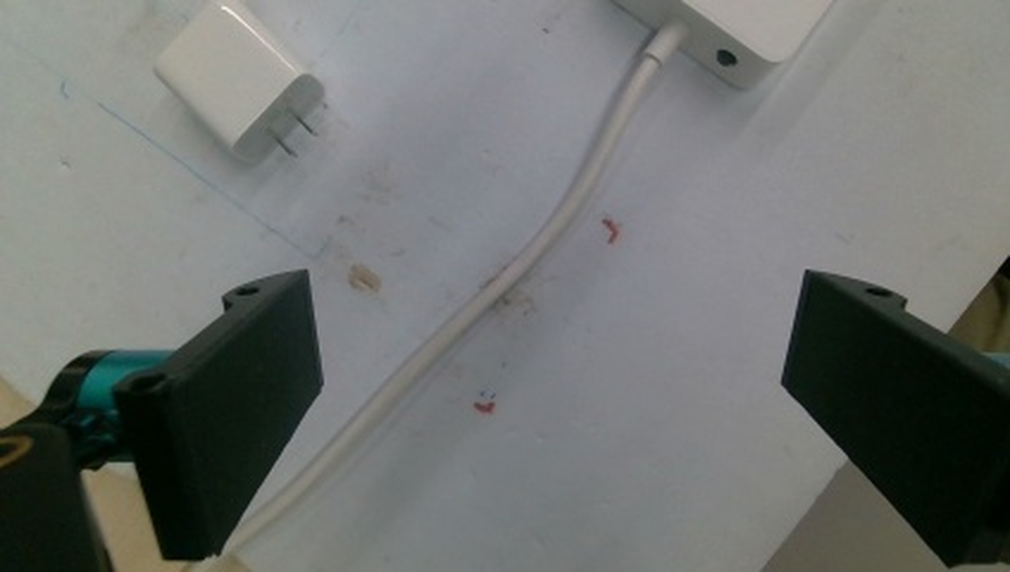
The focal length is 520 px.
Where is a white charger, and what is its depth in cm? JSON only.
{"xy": [225, 65], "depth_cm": 20.8}
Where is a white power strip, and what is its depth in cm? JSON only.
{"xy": [749, 32], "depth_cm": 19.8}
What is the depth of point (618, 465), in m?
0.23
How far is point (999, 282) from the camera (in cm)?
22.4
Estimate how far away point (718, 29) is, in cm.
19.9
